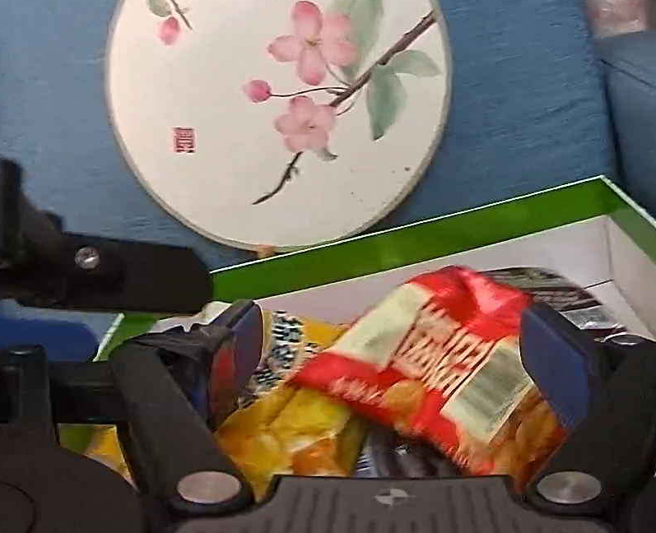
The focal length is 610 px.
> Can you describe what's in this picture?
A black gripper reaches into a green-rimmed box of snack packets, with a round, flower-painted fan against blue fabric behind it.
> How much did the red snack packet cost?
I can't tell its price from the photo.
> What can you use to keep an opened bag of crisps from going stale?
A bag clip
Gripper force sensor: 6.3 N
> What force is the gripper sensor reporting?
The gripper sensor reports 6.3 N.
> Compute the depth of the red peanut packet at (444,363) in camera coordinates. I need it in mm. No need to be exact. Just the number.
183
> Depth to the round blossom fan at (280,75), please. I need it in mm. No need to be exact. Just the number.
319
> What distance separates the spot at pixel (408,446) from the camera? I need it in mm. No need to be exact. Just the number.
180
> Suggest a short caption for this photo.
Gripper over a snack box
